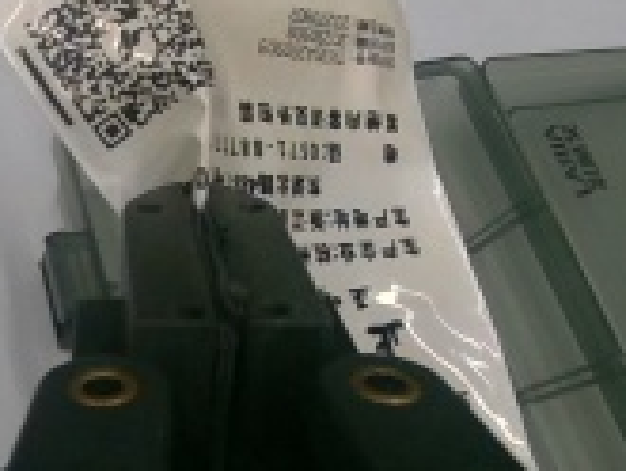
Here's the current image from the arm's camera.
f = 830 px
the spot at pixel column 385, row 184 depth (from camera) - 14 centimeters.
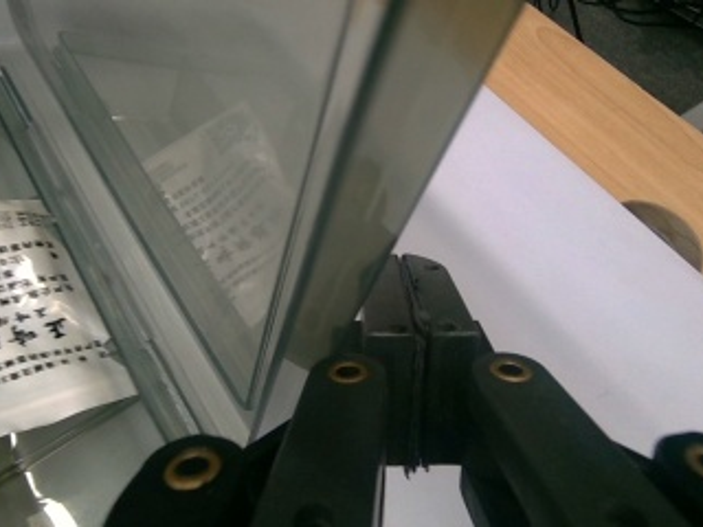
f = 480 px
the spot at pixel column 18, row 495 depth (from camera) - 15 centimeters.
